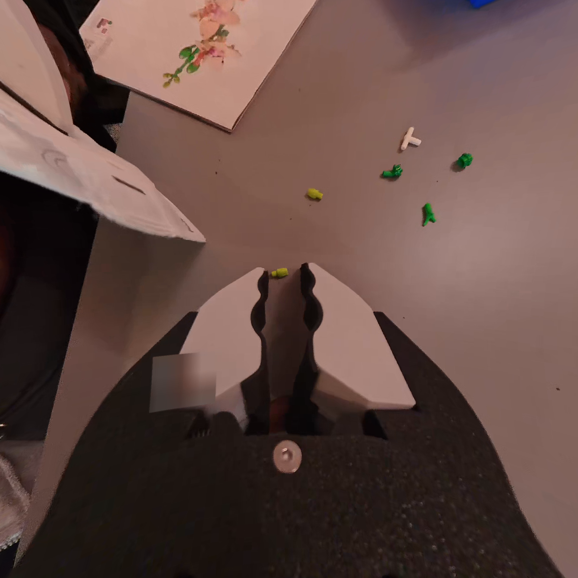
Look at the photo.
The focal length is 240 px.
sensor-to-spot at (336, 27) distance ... 0.18 metres
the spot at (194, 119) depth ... 0.17 metres
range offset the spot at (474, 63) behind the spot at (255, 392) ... 0.09 metres
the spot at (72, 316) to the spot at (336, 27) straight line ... 0.33 metres
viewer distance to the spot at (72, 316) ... 0.24 metres
